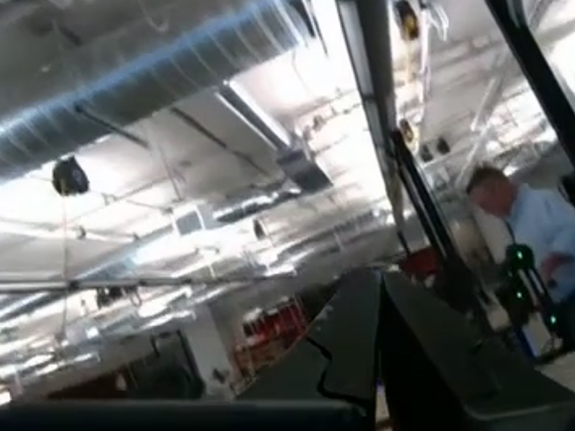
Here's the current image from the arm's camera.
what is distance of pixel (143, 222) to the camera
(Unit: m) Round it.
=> 5.1
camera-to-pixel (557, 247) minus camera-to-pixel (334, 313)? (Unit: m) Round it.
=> 2.0
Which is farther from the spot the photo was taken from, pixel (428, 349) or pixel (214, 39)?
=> pixel (214, 39)
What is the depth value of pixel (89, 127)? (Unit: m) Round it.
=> 3.1
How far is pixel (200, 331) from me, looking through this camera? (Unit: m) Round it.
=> 5.3
